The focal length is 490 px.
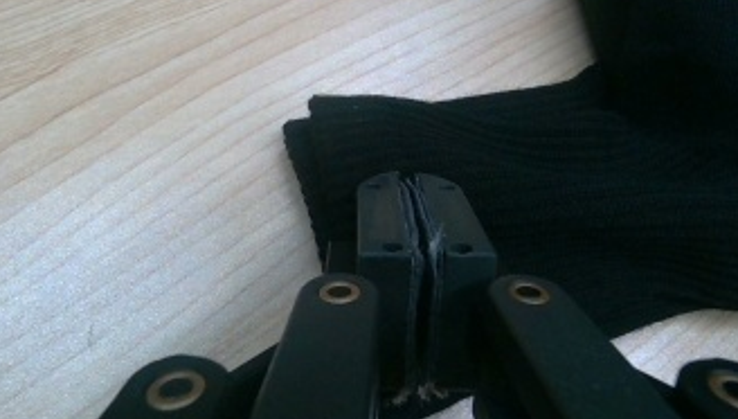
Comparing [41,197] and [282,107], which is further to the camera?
[282,107]

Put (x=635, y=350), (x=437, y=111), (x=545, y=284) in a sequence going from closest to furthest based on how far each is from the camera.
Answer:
1. (x=545, y=284)
2. (x=635, y=350)
3. (x=437, y=111)

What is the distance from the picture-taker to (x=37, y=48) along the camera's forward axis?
13.0cm

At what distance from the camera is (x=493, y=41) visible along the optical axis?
157mm

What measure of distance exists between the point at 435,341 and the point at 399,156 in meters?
0.05

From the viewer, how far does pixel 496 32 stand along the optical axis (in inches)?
6.27

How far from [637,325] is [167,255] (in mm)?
107

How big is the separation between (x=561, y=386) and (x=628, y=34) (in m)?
0.12

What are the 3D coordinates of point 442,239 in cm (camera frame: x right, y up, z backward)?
(1.2, -0.5, -8.0)

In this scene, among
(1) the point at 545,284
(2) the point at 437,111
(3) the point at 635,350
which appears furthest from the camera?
(2) the point at 437,111

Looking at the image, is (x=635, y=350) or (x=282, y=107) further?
(x=282, y=107)

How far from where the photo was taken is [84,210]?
0.373 feet

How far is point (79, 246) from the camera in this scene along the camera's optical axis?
110mm

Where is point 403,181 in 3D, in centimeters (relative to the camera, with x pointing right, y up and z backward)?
(0.7, 0.6, -10.3)

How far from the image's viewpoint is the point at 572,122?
13.3 cm

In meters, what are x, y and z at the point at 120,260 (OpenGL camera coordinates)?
(-0.057, -0.012, -0.110)

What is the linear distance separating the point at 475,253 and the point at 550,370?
23 millimetres

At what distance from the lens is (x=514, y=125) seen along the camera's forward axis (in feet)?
0.43

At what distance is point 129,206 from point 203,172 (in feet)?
0.06

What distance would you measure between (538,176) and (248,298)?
0.07 metres

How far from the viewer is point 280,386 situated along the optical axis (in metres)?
0.06

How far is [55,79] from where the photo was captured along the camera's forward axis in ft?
0.42
